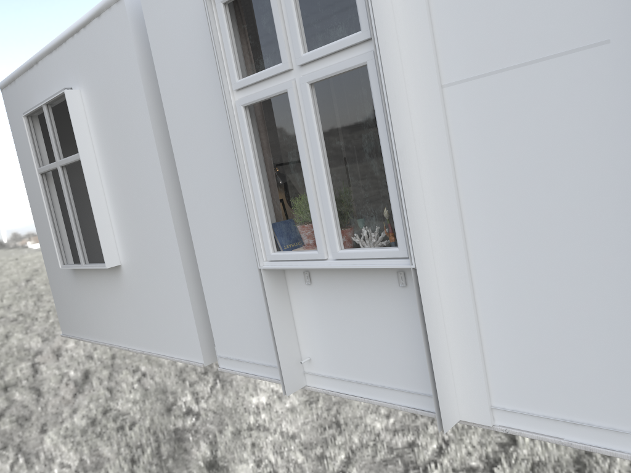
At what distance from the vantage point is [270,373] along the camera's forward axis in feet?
11.9

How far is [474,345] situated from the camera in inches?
96.9

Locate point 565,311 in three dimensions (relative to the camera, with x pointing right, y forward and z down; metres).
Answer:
(0.99, 2.17, 0.31)

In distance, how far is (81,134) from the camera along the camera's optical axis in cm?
459

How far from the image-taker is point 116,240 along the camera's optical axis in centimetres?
473

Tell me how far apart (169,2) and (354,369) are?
2562 millimetres

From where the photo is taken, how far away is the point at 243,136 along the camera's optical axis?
3076mm

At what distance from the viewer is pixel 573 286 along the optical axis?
2.13 metres

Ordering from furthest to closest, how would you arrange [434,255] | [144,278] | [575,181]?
[144,278]
[434,255]
[575,181]

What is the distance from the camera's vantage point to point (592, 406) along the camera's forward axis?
7.16 ft

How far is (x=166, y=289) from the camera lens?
170 inches

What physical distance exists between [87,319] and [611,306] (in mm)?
4939

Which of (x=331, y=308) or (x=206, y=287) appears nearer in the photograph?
(x=331, y=308)

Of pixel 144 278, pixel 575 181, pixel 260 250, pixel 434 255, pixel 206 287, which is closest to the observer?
pixel 575 181

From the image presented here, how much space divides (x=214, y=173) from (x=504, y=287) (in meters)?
2.02

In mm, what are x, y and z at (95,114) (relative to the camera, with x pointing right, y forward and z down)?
(-1809, 4500, -986)

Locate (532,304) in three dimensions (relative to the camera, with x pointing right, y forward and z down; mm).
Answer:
(897, 2263, 290)

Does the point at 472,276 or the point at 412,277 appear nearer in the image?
the point at 472,276

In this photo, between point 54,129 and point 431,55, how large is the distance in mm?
3858

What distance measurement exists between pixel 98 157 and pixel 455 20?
341 centimetres

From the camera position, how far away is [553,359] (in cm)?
225

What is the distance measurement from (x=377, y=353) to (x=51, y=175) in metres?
4.04
